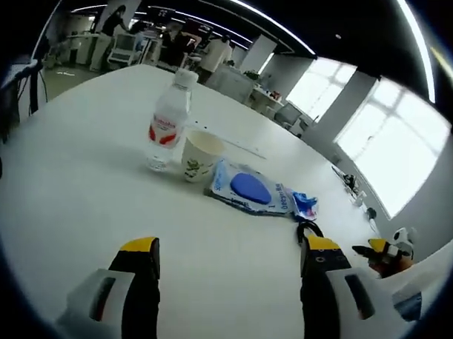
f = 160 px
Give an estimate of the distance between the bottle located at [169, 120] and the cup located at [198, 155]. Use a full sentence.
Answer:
A straight line from the bottle located at [169, 120] to the cup located at [198, 155] would be 74 millimetres long.
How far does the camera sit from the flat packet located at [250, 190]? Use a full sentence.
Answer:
The distance from the camera to the flat packet located at [250, 190] is 344 millimetres.
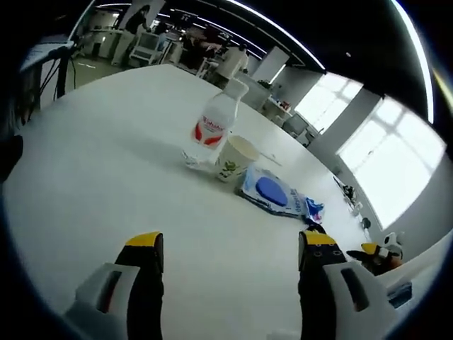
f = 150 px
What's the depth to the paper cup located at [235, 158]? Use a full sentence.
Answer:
The paper cup located at [235, 158] lies at roughly 266 millimetres from the camera.
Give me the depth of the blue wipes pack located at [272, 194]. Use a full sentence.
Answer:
The distance from the camera to the blue wipes pack located at [272, 194] is 361 millimetres.
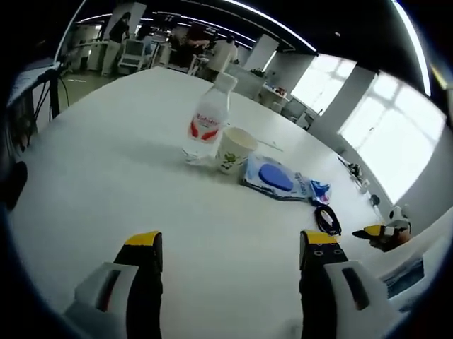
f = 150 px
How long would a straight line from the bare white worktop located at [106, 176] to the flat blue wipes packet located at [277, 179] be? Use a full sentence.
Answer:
The bare white worktop located at [106, 176] and the flat blue wipes packet located at [277, 179] sit about 370 millimetres from each other.
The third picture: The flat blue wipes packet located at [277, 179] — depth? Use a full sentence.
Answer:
In camera coordinates, the flat blue wipes packet located at [277, 179] has a depth of 368 millimetres.
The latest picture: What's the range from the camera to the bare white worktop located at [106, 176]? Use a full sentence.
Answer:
The bare white worktop located at [106, 176] lies at roughly 179 millimetres from the camera.
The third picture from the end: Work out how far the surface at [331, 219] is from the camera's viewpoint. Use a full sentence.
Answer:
The camera sees the surface at [331, 219] at a depth of 490 millimetres.
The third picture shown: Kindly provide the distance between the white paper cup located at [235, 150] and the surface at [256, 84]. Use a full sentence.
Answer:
As the crow flies, the white paper cup located at [235, 150] to the surface at [256, 84] is 1545 millimetres.
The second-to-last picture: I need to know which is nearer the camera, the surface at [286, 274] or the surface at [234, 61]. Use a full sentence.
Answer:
Of the two, the surface at [286, 274] and the surface at [234, 61], the one nearest the camera is the surface at [286, 274].
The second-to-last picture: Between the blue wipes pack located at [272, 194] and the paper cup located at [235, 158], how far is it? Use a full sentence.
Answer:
The vector from the paper cup located at [235, 158] to the blue wipes pack located at [272, 194] has a length of 157 millimetres.
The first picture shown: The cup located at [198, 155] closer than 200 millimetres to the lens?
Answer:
No
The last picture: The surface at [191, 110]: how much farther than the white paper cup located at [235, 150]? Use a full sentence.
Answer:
Subtracting the depth of the white paper cup located at [235, 150] from that of the surface at [191, 110] gives 193 millimetres.
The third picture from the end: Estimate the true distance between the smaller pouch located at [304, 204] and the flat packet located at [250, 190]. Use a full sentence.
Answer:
The flat packet located at [250, 190] lies at a distance from the smaller pouch located at [304, 204] of about 183 millimetres.
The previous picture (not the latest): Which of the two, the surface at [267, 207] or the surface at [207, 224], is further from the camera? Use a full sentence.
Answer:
Between the surface at [267, 207] and the surface at [207, 224], the more distant from the lens is the surface at [267, 207].
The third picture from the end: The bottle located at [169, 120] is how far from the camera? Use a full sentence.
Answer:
The distance from the camera to the bottle located at [169, 120] is 202 millimetres.
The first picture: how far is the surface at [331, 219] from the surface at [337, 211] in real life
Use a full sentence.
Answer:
The actual distance between the surface at [337, 211] and the surface at [331, 219] is close to 138 millimetres.
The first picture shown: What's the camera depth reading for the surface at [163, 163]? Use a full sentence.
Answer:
By my estimate, the surface at [163, 163] is 262 millimetres from the camera.
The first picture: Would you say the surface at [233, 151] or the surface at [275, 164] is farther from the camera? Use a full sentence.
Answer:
As for the surface at [233, 151] and the surface at [275, 164], the farther away is the surface at [275, 164].
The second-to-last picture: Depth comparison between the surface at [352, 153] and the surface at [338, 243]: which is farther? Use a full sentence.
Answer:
Of the surface at [352, 153] and the surface at [338, 243], the one farther from the camera is the surface at [352, 153].
